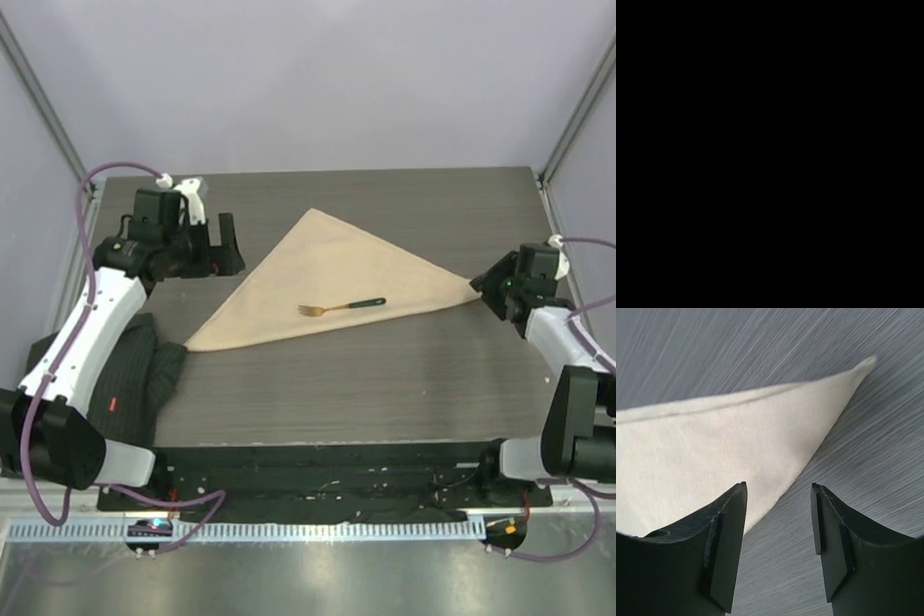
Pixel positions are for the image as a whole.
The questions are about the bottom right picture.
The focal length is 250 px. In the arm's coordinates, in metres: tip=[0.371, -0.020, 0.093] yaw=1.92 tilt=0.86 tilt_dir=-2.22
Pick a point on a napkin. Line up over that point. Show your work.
Napkin: at (705, 443)
Going straight down, the gripper lands at: (830, 469)
Gap right in the picture ≈ -0.147 m
Gap up in the picture ≈ 0.013 m
Picture right, in the arm's axes = (cos(yaw), sin(yaw)) = (cos(1.92), sin(1.92)) = (-0.342, 0.940)
Picture up, in the arm's axes = (-sin(yaw), cos(yaw)) = (-0.940, -0.342)
Move = gap right · picture right + gap up · picture up = -0.147 · (-0.342, 0.940) + 0.013 · (-0.940, -0.342) = (0.038, -0.143) m
Goal = tip + move = (0.371, -0.020) + (0.038, -0.143) = (0.409, -0.163) m
Distance to move = √(0.038² + (-0.143)²) = 0.148 m
Lined up before the move (within 0.02 m)? 0.148 ≥ 0.02, so no
